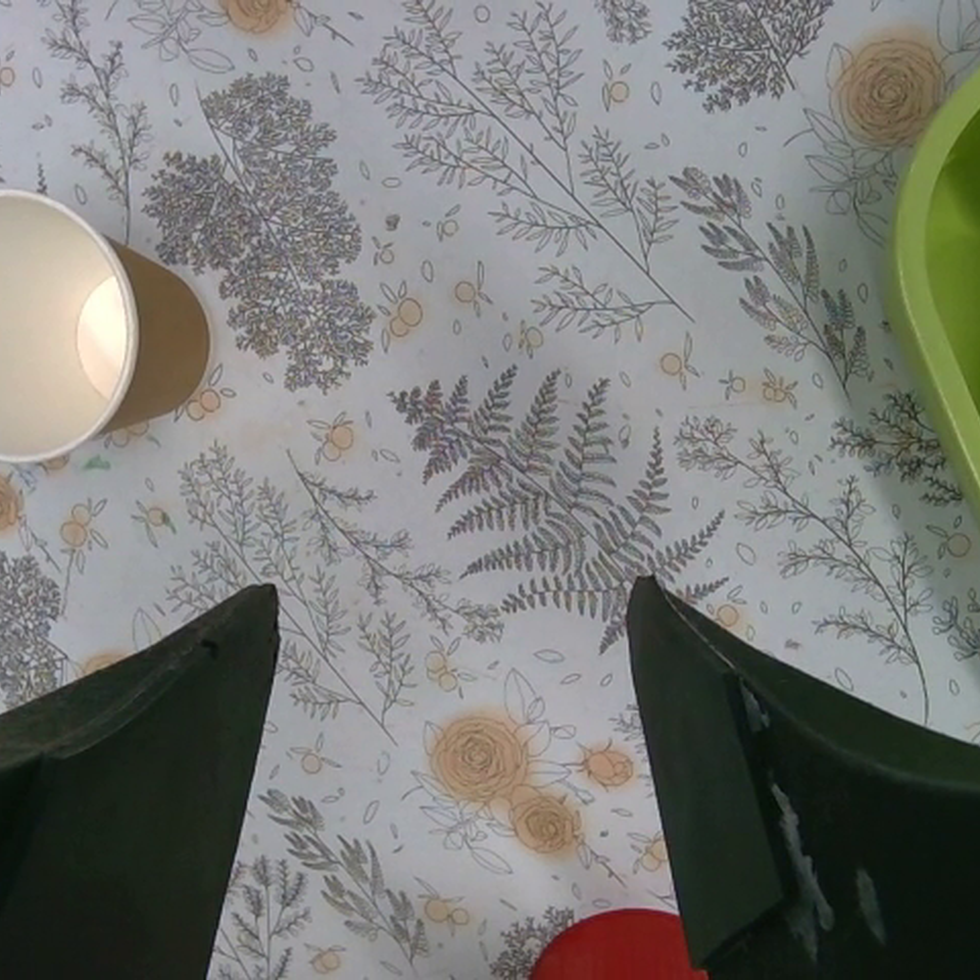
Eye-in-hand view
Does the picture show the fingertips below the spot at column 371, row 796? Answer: no
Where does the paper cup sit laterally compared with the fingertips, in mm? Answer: 171 to the left
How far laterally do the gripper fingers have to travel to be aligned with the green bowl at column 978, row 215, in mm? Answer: 194 to the right
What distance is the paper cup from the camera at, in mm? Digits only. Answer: 315
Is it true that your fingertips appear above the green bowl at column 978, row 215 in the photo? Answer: no
